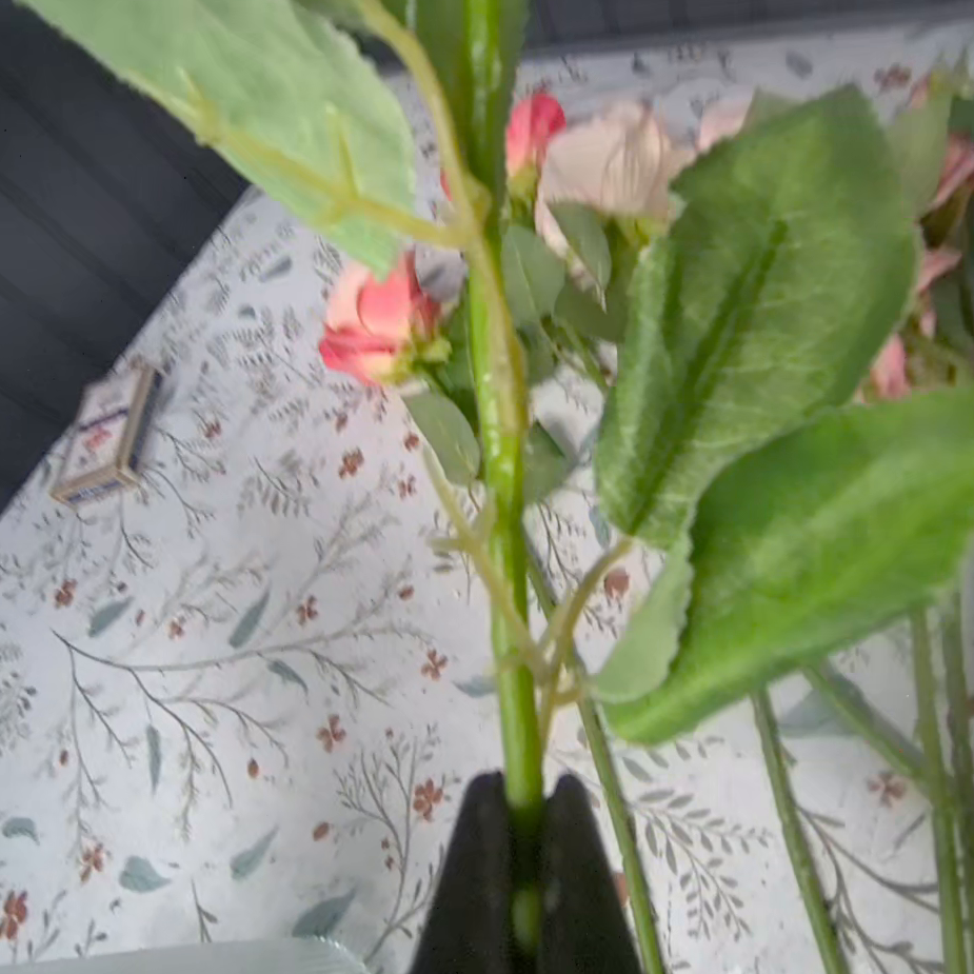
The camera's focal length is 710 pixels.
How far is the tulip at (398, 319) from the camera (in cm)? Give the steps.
Actual size: about 6.3 cm
Opposite edges: (328, 305), (437, 327)
Apparent size = sqrt((437 - 328)^2 + (327 - 305)^2) = 111 px
Distance from the camera = focal length * actual size / apparent size = 710 * 6.3 / 111 = 40.3 cm
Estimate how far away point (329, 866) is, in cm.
28.4
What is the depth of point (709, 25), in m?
0.51
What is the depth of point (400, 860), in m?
0.27
